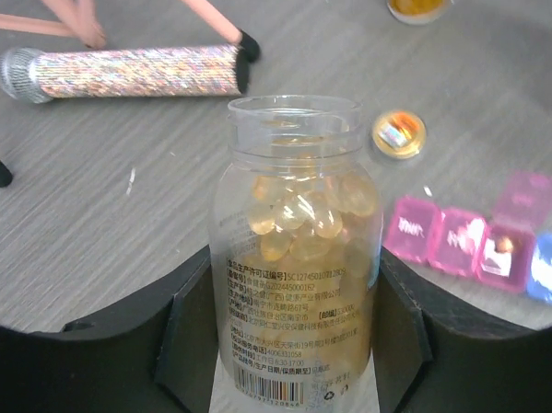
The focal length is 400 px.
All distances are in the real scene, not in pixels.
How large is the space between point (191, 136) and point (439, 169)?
0.665 feet

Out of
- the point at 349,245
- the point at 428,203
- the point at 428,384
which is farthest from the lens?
the point at 428,203

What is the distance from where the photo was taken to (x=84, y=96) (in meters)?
0.370

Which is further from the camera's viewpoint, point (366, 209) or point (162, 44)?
point (162, 44)

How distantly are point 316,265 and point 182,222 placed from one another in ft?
0.781

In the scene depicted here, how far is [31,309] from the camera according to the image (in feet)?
1.077

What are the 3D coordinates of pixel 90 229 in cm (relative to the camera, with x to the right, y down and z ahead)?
(-15.3, 1.9, 33.9)

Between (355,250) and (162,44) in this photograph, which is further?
(162,44)

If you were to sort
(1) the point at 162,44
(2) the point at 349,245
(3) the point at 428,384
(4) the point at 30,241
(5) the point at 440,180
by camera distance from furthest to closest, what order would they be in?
(1) the point at 162,44 > (4) the point at 30,241 > (5) the point at 440,180 > (2) the point at 349,245 > (3) the point at 428,384

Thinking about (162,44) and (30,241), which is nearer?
(30,241)

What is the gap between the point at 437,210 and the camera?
0.812 feet

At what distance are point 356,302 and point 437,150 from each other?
21.5cm

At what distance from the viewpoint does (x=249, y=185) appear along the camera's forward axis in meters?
0.096

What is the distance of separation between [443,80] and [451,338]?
28.4 cm

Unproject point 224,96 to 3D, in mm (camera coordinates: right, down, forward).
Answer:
(-44, -96, 349)

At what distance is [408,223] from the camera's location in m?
0.249

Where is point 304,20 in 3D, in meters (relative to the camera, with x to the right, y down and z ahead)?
(0.026, -0.167, 0.354)

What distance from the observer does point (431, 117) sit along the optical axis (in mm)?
293

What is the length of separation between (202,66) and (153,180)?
102mm

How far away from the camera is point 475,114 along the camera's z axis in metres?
0.284

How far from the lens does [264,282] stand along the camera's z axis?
98mm

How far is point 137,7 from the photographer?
0.414 m

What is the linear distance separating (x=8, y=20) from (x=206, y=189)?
0.209m
